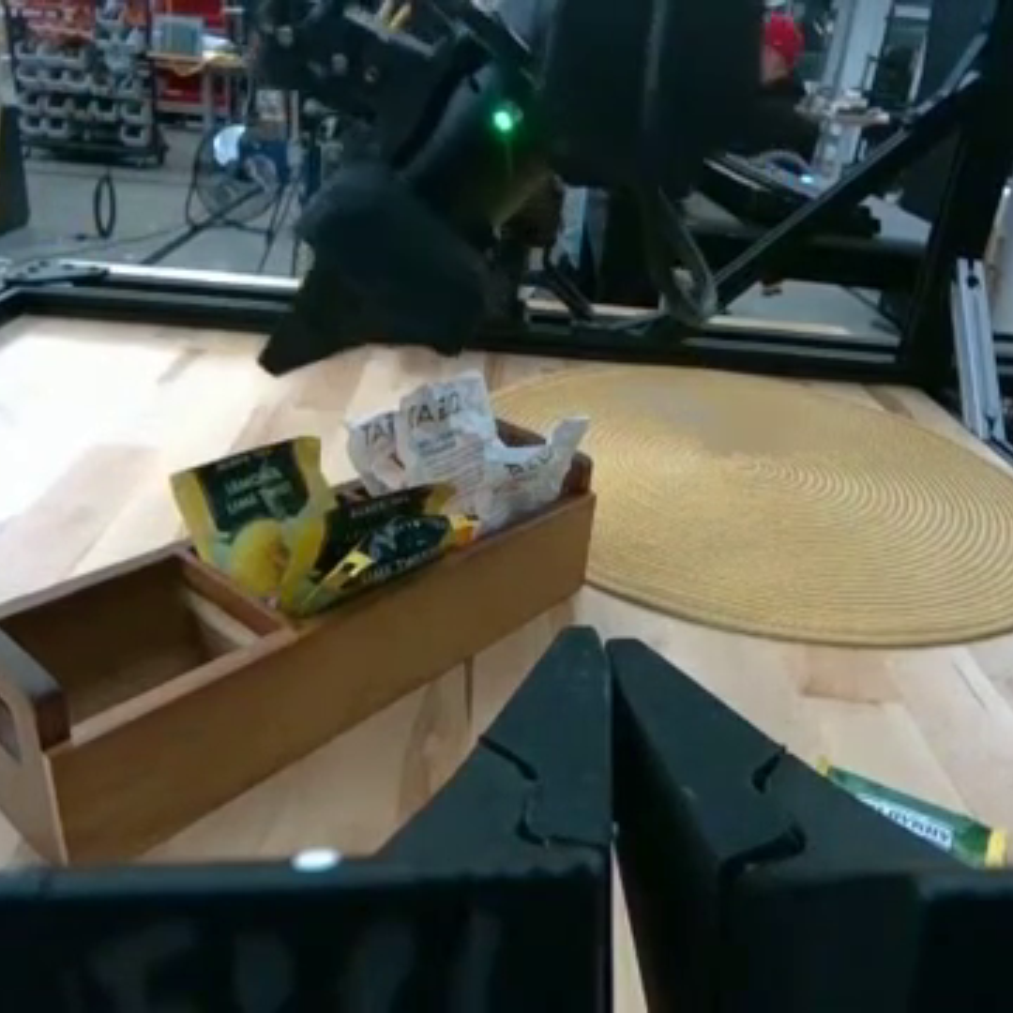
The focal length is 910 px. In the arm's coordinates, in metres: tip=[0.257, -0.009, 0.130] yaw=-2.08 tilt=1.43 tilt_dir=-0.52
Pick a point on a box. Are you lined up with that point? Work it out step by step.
Box: at (271, 676)
Going straight down, the gripper lands: below the picture
Offset right in the picture ≈ -0.077 m
Offset up in the picture ≈ 0.125 m
Picture right, in the arm's axes = (cos(yaw), sin(yaw)) = (cos(-2.08), sin(-2.08)) = (-0.487, -0.873)
Picture up, in the arm's axes = (-sin(yaw), cos(yaw)) = (0.873, -0.487)
Move = offset right × picture right + offset up × picture up = -0.077 × (-0.487, -0.873) + 0.125 × (0.873, -0.487) = (0.147, 0.006) m
New position = tip + move = (0.257, -0.009) + (0.147, 0.006) = (0.404, -0.003) m
Length of the move = √(0.147² + 0.006²) = 0.147 m
Lined up (within 0.02 m)? 0.147 ≥ 0.02, so no
